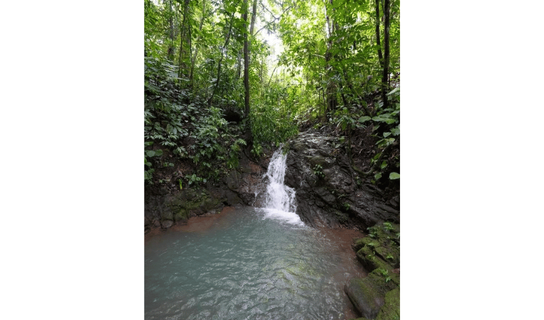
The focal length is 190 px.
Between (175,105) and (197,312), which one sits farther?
(175,105)

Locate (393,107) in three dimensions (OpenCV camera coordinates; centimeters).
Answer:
(252, -108, 397)

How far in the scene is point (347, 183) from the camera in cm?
505

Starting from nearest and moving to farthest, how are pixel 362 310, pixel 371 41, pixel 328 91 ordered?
pixel 362 310 → pixel 371 41 → pixel 328 91

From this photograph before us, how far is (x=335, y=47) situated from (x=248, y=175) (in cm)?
454

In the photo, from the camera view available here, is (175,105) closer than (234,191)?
Yes

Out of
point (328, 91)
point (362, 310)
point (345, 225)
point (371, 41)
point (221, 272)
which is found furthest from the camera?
point (328, 91)

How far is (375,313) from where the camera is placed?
2.27 metres

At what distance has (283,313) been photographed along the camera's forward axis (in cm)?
246

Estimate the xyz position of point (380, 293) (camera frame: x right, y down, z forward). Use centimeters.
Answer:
(140, 172, 247)

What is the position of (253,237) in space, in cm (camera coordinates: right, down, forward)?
(-42, 178, 443)

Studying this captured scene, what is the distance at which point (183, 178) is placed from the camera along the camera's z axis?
17.8 ft

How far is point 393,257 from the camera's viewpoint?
304 centimetres

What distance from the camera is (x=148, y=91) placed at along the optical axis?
4633 millimetres

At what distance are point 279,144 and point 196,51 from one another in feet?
13.9

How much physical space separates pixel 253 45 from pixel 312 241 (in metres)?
7.45

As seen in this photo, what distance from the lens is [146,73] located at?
3.39 metres

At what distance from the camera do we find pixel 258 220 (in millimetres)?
5309

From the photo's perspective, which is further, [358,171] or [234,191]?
[234,191]

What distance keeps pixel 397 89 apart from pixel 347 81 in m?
1.30

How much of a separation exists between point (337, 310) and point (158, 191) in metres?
4.61

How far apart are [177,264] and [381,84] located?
5.23m

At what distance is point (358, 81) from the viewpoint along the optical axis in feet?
15.6
